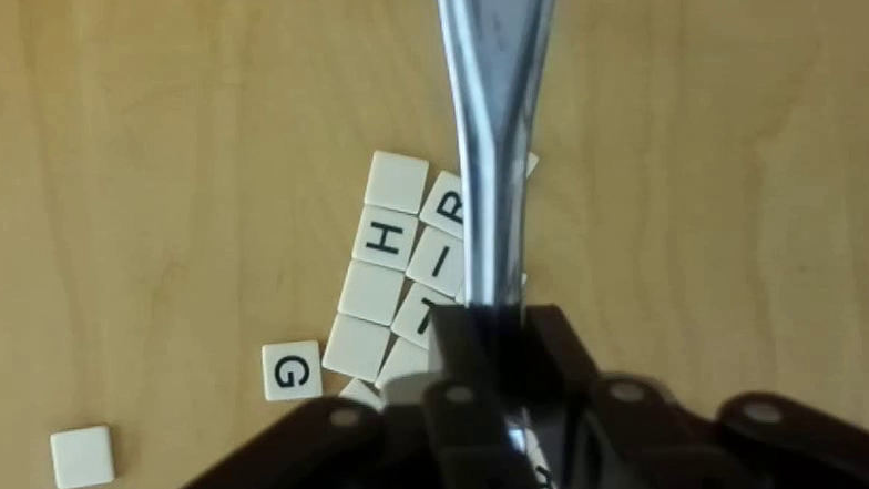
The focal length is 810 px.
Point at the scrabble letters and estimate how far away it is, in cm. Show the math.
Position in the image: (371, 291)
Endpoints: (344, 285), (399, 301)
Apparent size = sqrt((399 - 344)^2 + (301 - 285)^2) = 57 px
Real size ≈ 1.9 cm
Depth = focal length * real size / apparent size = 810 * 1.9 / 57 = 27.0 cm
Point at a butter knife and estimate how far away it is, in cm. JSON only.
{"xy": [499, 24], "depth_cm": 14.7}
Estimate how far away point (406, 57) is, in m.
0.278
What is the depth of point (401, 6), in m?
0.279
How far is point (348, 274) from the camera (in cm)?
27.3
